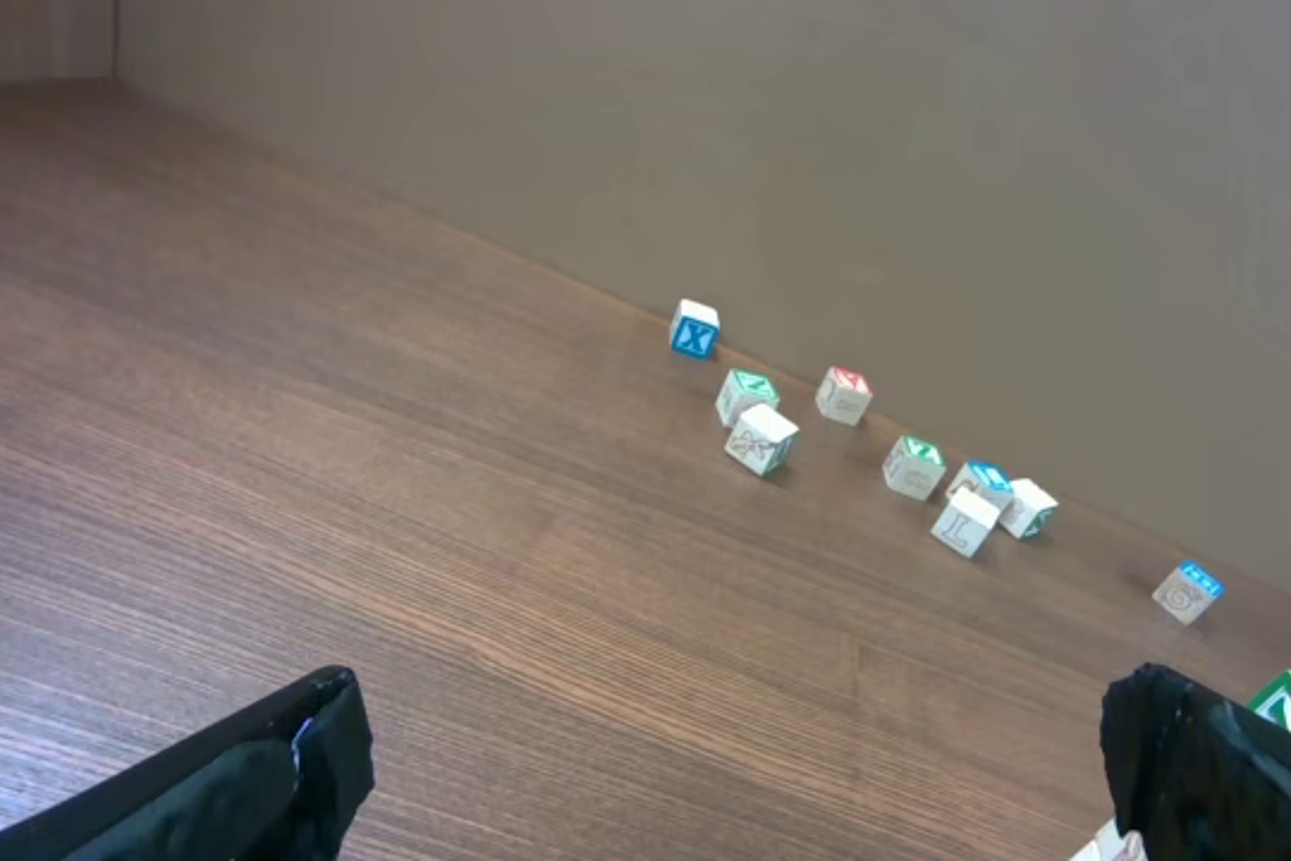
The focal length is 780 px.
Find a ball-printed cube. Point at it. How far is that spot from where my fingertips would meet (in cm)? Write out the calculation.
Where the fingertips would meet: pixel (743, 707), depth ≈ 9.5 cm
Ball-printed cube: pixel (761, 438), depth ≈ 47.4 cm
Forward = object depth − fingertip depth = 47.4 − 9.5 = 37.9 cm
Right of the fingertips ≈ 0.7 cm
Down from the fingertips ≈ -3.0 cm
Straight-line distance = √(forward² + right² + down²) = √(37.9² + 0.7² + (-3.0)²) = 38.0 cm
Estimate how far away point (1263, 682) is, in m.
0.53
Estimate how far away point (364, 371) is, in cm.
40.3
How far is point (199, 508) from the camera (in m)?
0.29
